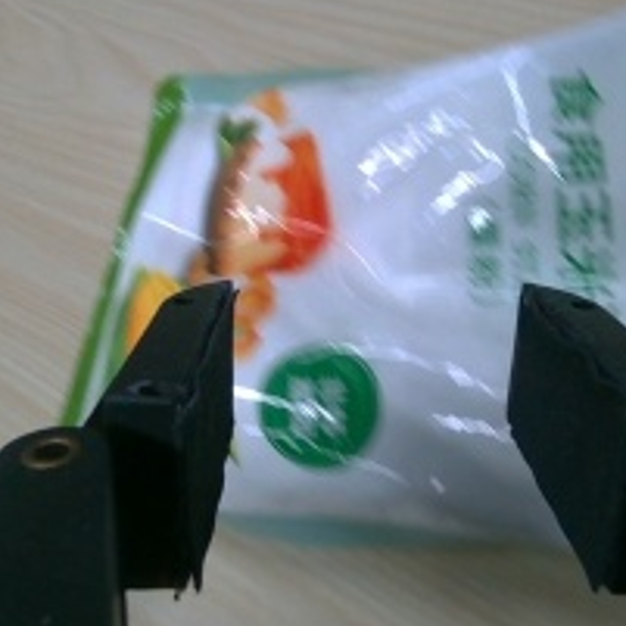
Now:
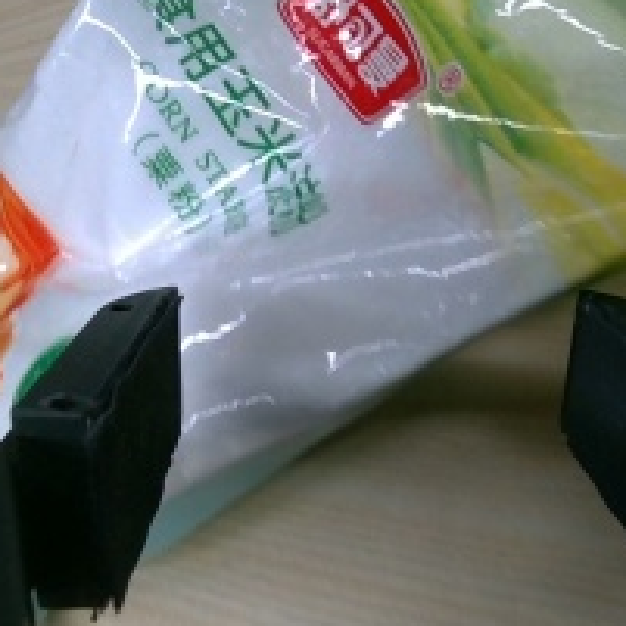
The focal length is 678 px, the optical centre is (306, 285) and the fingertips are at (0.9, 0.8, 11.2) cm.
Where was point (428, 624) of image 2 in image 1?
out of view
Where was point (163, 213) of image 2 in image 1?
[458, 266]
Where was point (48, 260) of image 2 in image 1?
[321, 240]
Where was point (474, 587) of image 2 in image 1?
out of view
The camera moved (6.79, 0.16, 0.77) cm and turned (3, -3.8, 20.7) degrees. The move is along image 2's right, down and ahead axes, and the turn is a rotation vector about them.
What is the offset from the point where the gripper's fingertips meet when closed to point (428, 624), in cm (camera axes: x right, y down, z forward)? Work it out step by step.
Match in image 1: out of view, so can't triangulate
Depth ≈ 12.6 cm
Right of the camera = (x - centre x) × depth / focal length = (428 - 306) × 12.6 / 678 = 2.3 cm
Down from the camera = (y - centre y) × depth / focal length = (624 - 285) × 12.6 / 678 = 6.3 cm
From the fingertips = (right, down, depth) - fingertips = (2.3, 6.3, 12.6) - (0.9, 0.8, 11.2) = (1.4, 5.5, 1.4) cm
Would closing now pinch that exact spot? no
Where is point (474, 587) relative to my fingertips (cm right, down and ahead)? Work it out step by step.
Match in image 1: out of view, so can't triangulate
Depth ≈ 12.5 cm
Right of the camera = (x - centre x) × depth / focal length = (474 - 306) × 12.5 / 678 = 3.1 cm
Down from the camera = (y - centre y) × depth / focal length = (587 - 285) × 12.5 / 678 = 5.6 cm
From the fingertips = (right, down, depth) - fingertips = (3.1, 5.6, 12.5) - (0.9, 0.8, 11.2) = (2.2, 4.8, 1.3) cm
Would closing now pinch that exact spot? no
